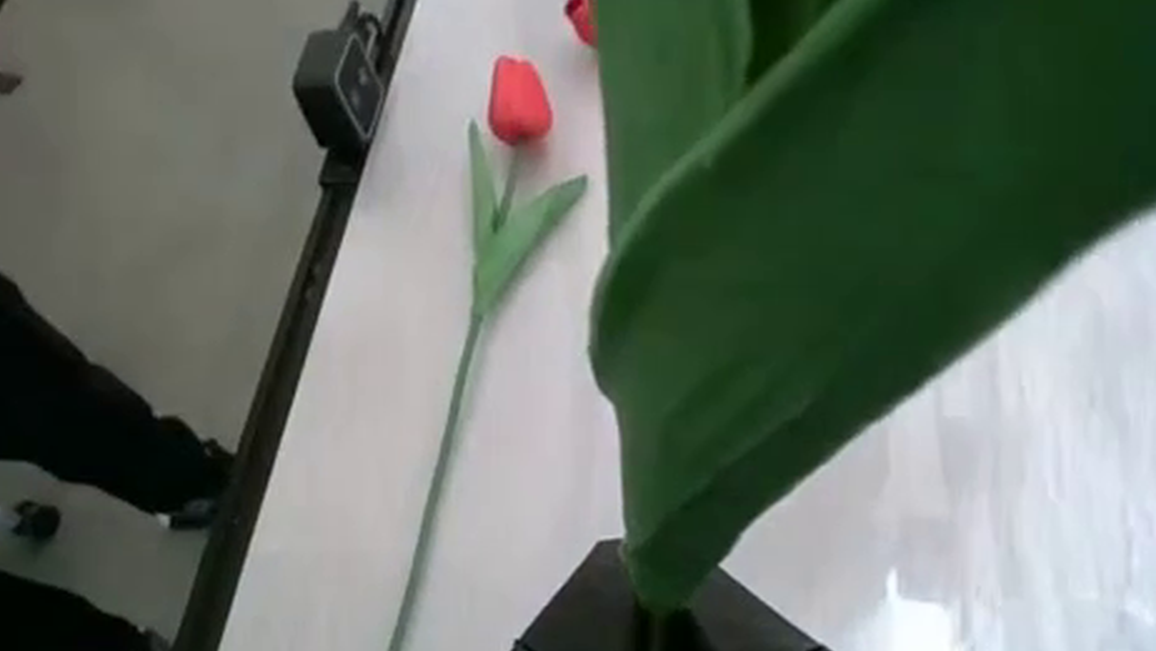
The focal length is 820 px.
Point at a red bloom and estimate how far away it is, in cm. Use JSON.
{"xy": [521, 111], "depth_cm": 42.4}
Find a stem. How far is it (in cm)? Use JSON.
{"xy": [471, 336], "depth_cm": 39.6}
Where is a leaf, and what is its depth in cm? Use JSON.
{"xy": [534, 221], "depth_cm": 42.1}
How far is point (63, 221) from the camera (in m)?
1.571
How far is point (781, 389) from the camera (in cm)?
6.9
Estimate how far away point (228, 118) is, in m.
1.663
